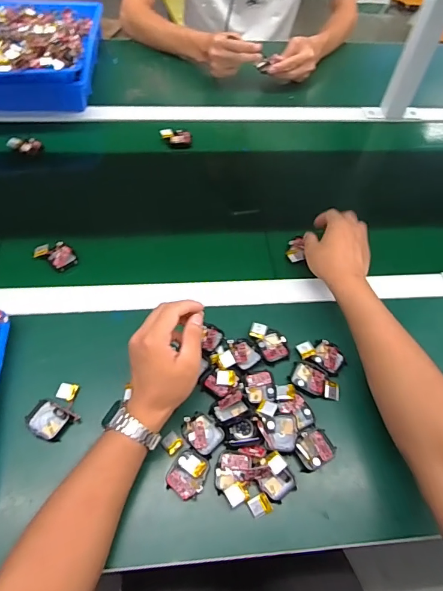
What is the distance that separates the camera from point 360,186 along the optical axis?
0.947 metres

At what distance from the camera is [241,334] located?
52.7cm

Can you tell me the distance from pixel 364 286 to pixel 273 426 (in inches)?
7.94

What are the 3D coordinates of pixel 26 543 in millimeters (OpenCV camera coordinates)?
(-171, 217, 351)

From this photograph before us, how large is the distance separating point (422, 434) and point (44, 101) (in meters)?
0.777

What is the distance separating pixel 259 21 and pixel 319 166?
1.268 feet

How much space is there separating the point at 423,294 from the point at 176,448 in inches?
16.66

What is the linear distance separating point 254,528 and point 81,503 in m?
0.179

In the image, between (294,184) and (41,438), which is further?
(294,184)

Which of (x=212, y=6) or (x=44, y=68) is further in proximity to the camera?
(x=212, y=6)

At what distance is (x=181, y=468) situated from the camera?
0.435 m

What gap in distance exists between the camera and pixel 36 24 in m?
0.819

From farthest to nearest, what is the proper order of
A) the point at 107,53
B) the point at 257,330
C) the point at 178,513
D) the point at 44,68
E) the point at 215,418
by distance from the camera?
the point at 107,53 → the point at 44,68 → the point at 257,330 → the point at 215,418 → the point at 178,513

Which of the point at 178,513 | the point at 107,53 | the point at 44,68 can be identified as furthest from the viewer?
the point at 107,53

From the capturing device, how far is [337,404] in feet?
1.606

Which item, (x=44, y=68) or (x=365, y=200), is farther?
(x=365, y=200)

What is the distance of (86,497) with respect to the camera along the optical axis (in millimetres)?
367

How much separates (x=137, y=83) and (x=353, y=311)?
2.233 ft

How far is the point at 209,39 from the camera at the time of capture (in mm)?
789

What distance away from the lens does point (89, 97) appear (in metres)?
0.777

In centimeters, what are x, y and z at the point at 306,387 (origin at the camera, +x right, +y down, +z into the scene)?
(10.4, 11.3, 49.2)

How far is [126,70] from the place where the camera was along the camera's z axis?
0.862m

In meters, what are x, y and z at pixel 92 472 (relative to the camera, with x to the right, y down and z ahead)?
(-0.122, 0.168, 0.379)
